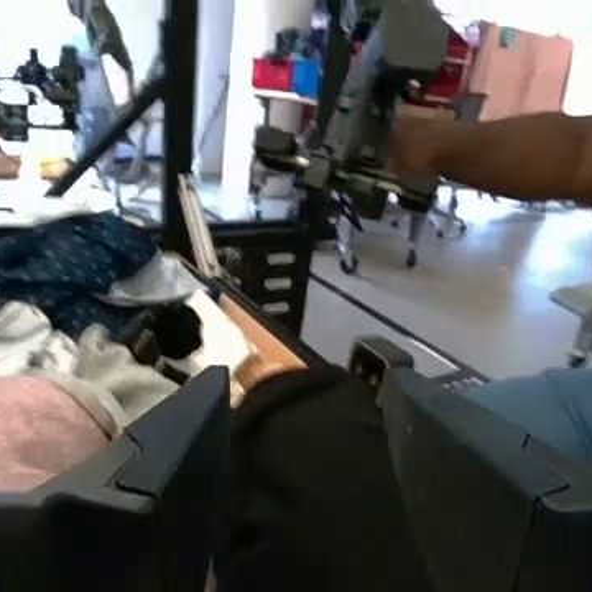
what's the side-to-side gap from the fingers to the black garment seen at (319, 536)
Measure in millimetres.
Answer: Around 14mm right.
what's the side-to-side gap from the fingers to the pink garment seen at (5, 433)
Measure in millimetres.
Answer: Around 111mm left.
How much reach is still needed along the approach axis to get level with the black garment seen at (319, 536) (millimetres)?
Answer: Approximately 76mm.
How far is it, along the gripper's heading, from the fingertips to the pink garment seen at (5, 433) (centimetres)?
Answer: Roughly 8.1cm.
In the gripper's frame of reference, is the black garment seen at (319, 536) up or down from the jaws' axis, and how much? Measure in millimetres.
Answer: It's 110mm down.
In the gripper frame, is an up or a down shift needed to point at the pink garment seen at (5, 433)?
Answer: The gripper should go down.
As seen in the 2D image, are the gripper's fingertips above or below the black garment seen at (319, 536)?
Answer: In the 2D image, the gripper's fingertips are above the black garment seen at (319, 536).
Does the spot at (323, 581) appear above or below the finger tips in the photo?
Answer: The spot at (323, 581) appears below the finger tips in the photo.
